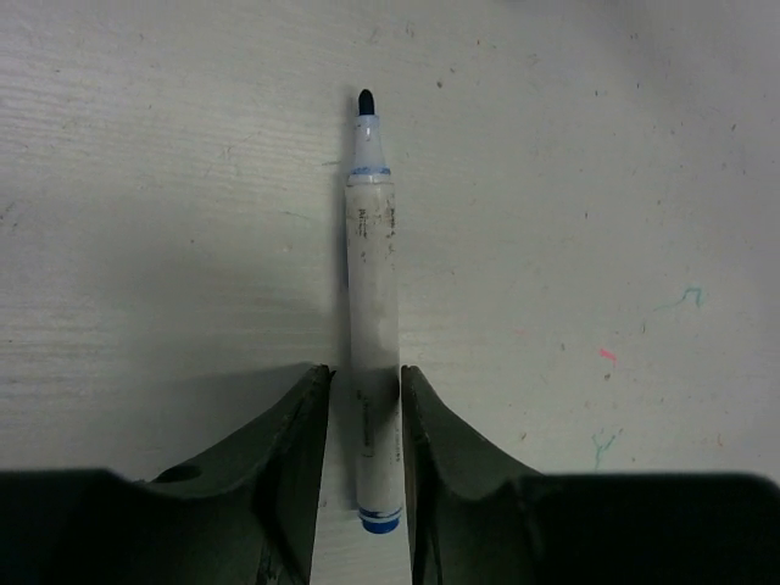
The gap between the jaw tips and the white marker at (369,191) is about 6 centimetres.
